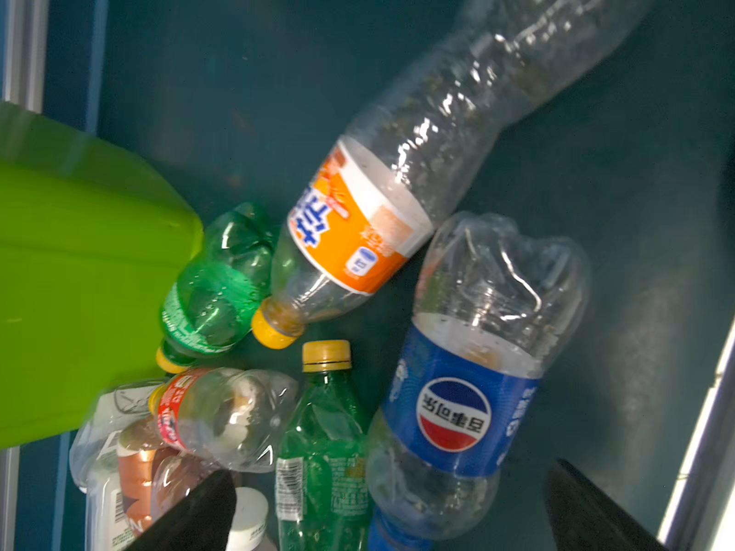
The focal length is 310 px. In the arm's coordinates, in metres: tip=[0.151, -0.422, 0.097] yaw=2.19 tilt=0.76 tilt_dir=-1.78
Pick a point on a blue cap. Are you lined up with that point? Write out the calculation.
Blue cap: at (387, 532)
Where the gripper would land, going straight down: (417, 448)
Error right in the image ≈ -0.020 m
Error up in the image ≈ -0.041 m
Image right, in the arm's axes = (cos(yaw), sin(yaw)) = (cos(2.19), sin(2.19)) = (-0.580, 0.814)
Image up, in the arm's axes = (-sin(yaw), cos(yaw)) = (-0.814, -0.580)
Move = error right * image right + error up * image up = -0.020 * (-0.580, 0.814) + (-0.041) * (-0.814, -0.580) = (0.045, 0.007) m
Goal = tip + move = (0.151, -0.422) + (0.045, 0.007) = (0.196, -0.415) m
Distance to move = sqrt(0.045^2 + 0.007^2) = 0.046 m
Lined up (within 0.02 m)? 0.046 >= 0.02, so no
